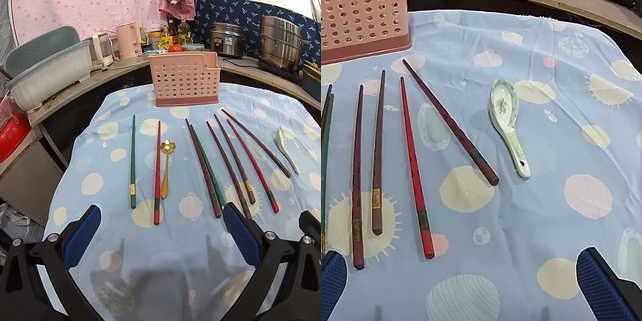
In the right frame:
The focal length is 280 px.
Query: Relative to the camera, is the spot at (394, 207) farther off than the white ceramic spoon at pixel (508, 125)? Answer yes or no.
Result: no
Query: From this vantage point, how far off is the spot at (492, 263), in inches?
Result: Around 7.8 in.
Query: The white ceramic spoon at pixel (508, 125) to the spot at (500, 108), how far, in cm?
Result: That's roughly 2.1 cm.
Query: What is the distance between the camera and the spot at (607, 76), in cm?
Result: Maybe 37.8 cm.
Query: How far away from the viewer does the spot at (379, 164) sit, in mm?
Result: Somewhere near 251 mm.
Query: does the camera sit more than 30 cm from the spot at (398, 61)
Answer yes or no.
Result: yes
